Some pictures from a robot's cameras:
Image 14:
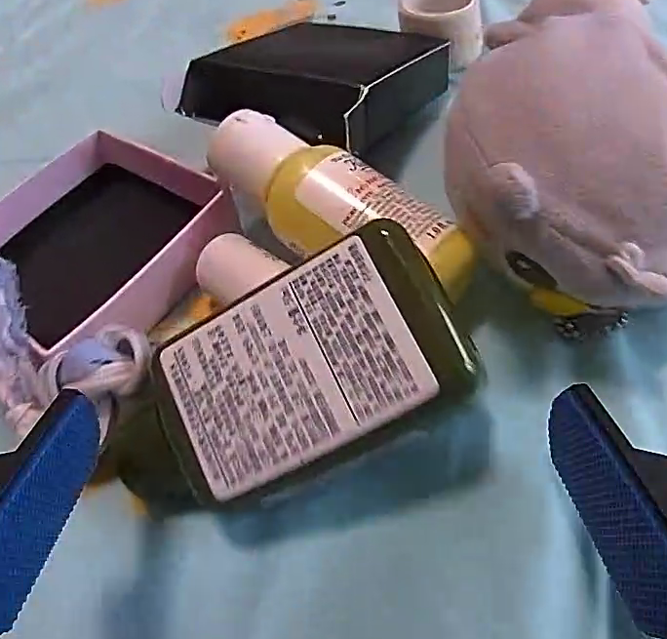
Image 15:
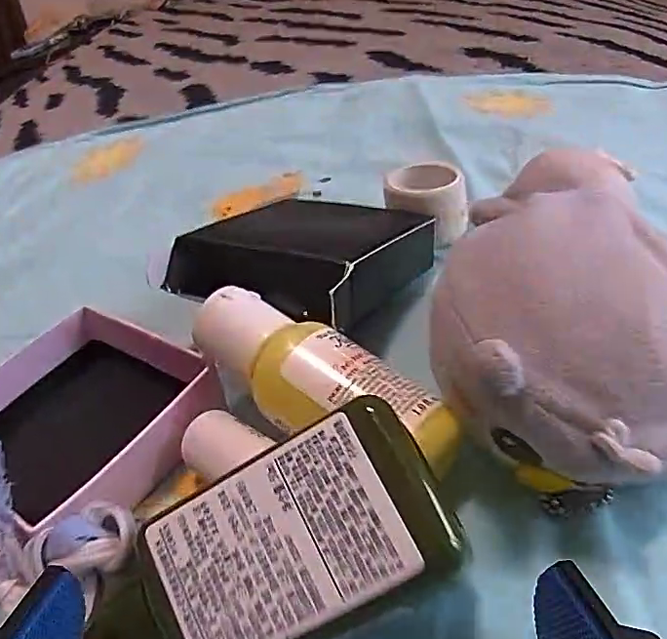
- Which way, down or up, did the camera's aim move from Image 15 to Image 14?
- down
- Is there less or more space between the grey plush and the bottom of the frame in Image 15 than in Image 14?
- less
